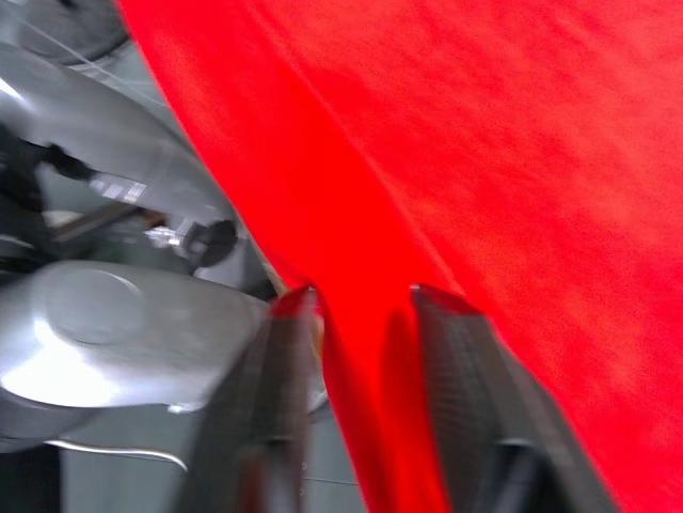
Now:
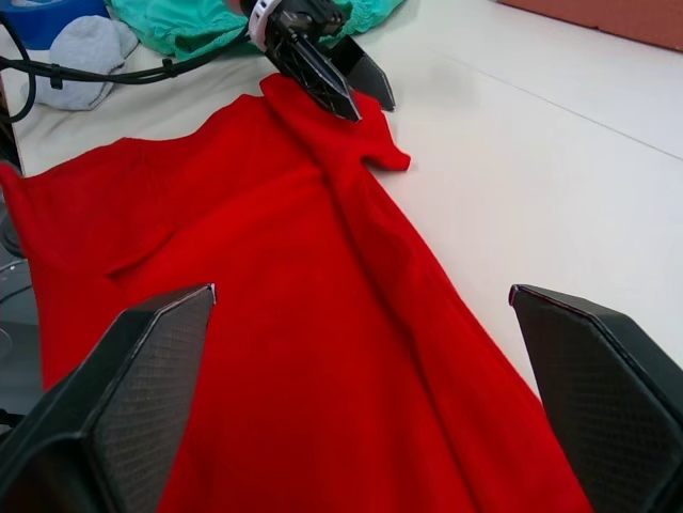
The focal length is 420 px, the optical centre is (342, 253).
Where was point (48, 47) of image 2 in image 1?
out of view
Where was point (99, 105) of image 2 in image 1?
out of view
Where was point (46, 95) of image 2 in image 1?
out of view
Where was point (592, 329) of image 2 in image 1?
on the gripper
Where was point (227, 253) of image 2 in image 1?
out of view
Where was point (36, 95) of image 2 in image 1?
out of view
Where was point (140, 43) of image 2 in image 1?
out of view
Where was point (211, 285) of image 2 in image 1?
on the gripper
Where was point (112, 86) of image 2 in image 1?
out of view
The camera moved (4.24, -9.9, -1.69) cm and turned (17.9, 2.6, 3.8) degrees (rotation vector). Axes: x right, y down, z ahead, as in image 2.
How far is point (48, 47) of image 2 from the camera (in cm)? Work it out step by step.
Match in image 1: out of view, so can't triangulate
Depth ~ 49.2 cm
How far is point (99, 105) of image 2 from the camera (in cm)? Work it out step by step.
Match in image 1: out of view, so can't triangulate
Depth ~ 41.7 cm
